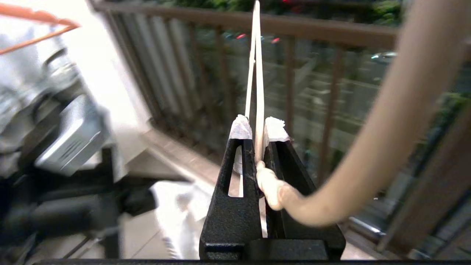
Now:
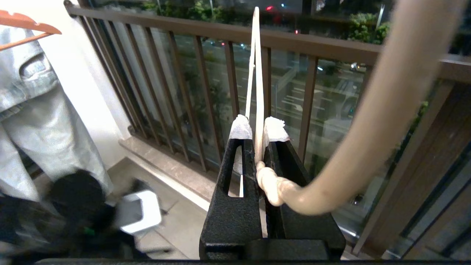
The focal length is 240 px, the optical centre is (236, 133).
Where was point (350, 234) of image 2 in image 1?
[373, 231]
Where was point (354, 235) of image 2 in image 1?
[379, 231]
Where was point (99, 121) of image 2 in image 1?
[121, 114]
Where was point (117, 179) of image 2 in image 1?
[137, 171]
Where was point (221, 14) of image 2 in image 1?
[239, 2]
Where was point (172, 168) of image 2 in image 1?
[191, 159]
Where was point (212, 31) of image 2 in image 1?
[230, 21]
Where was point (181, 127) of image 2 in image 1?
[200, 120]
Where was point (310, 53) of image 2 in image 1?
[335, 41]
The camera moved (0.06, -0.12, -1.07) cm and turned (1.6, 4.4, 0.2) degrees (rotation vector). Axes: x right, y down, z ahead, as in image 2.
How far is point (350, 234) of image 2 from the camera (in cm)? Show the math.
Same point in image 1: (373, 231)
Lens distortion: small
Corrected for the turn = (373, 231) rotated by (-1.6, -4.4, -0.2) degrees = (351, 234)
Disparity in x = 351 - 350 = 1 px, too small to triangulate
Depth ≈ 89.6 cm
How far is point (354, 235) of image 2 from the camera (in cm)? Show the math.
Same point in image 1: (379, 231)
Lens distortion: small
Corrected for the turn = (379, 231) rotated by (-1.6, -4.4, -0.2) degrees = (357, 234)
Disparity in x = 357 - 354 = 3 px, too small to triangulate
Depth ≈ 89.9 cm
